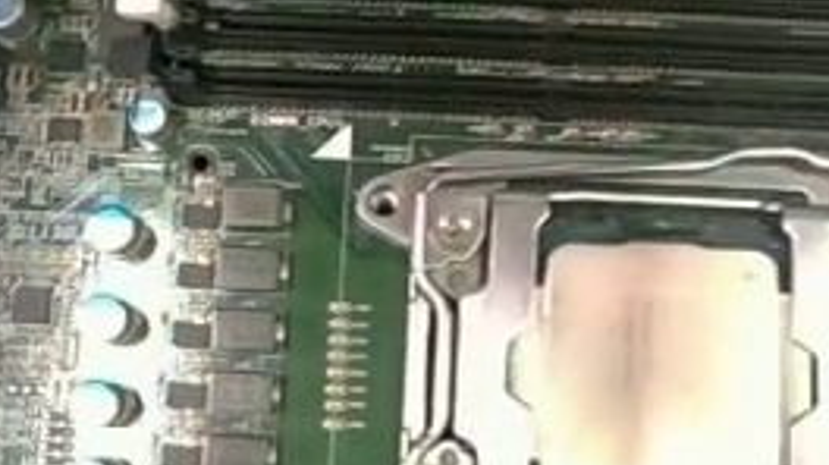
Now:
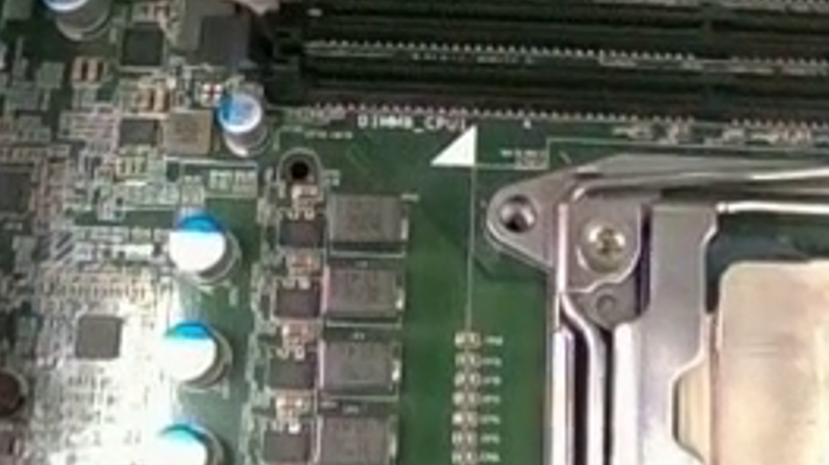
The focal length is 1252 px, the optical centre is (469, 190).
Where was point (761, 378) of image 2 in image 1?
[582, 340]
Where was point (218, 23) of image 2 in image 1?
[124, 43]
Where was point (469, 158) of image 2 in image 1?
[345, 152]
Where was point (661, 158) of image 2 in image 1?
[507, 153]
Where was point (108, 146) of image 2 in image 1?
[39, 141]
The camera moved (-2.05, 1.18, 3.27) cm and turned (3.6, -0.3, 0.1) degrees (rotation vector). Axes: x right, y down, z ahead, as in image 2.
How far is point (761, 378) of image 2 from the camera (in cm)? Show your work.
Same point in image 1: (582, 340)
Lens distortion: small
Corrected for the turn = (582, 340) rotated by (-3.6, 0.3, -0.1) degrees = (590, 420)
Parallax in x = 590 - 761 = -171 px
Pixels from centre = 590 - 469 = 121 px
Depth = (focal length × move right - pixels from centre × move ahead) / parallax = (1252 × (-2.05) - 121 × 3.27) / (-171) = (-2566.6 - 395.67) / (-171) = -2962.27 / (-171) = 17.3 cm
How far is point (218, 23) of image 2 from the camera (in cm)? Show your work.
Same point in image 1: (124, 43)
Lens distortion: small
Corrected for the turn = (124, 43) rotated by (-3.6, 0.3, -0.1) degrees = (133, 123)
Parallax in y = 123 - 23 = 100 px
Pixels from centre = 123 - 190 = -67 px
Depth = (focal length × move down - pixels from centre × move ahead) / parallax = (1252 × 1.18 - (-67) × 3.27) / 100 = (1477.36 - (-219.09)) / 100 = 1696.45 / 100 = 17.0 cm
